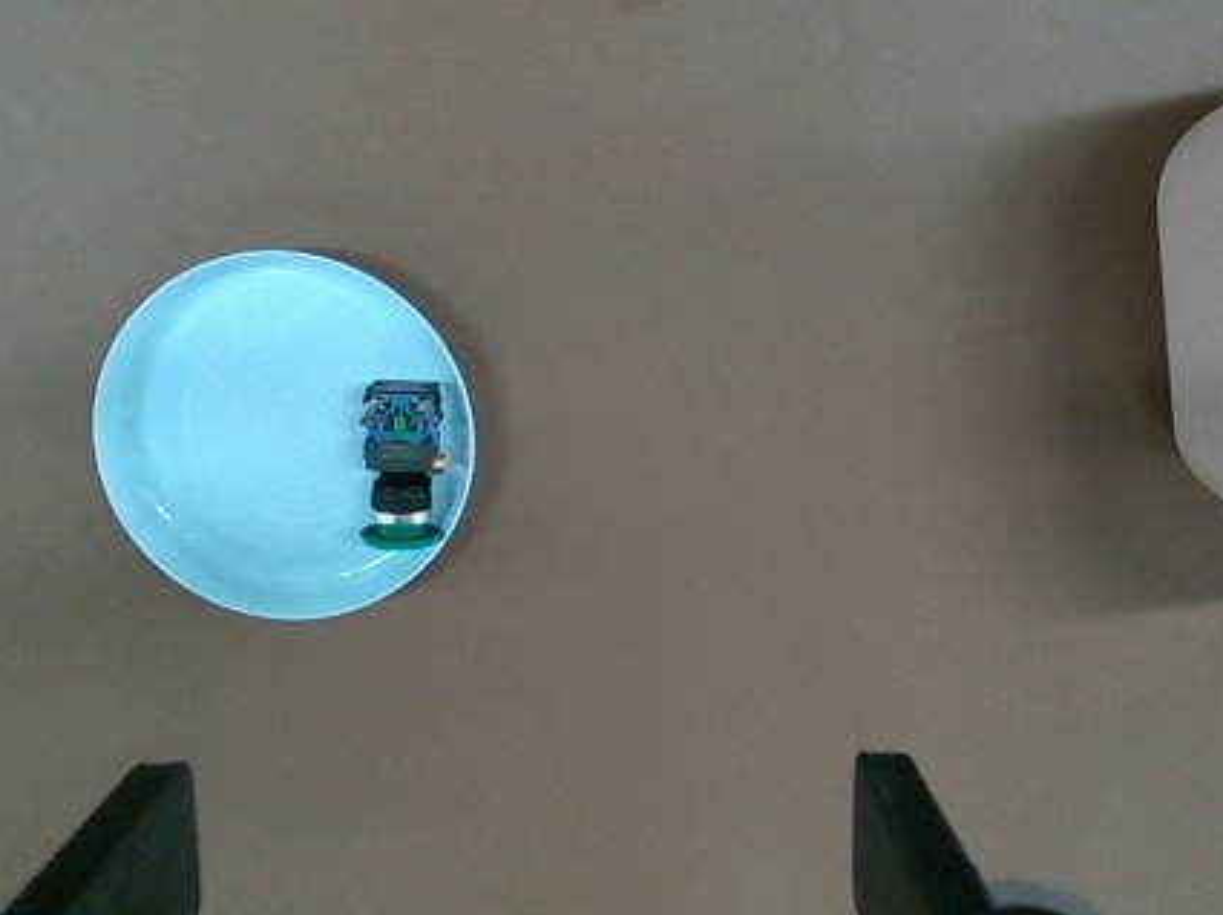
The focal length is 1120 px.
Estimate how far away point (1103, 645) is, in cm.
57.5
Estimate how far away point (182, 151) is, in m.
0.53
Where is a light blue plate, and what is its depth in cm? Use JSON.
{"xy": [237, 372], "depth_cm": 54.6}
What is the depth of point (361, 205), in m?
0.53
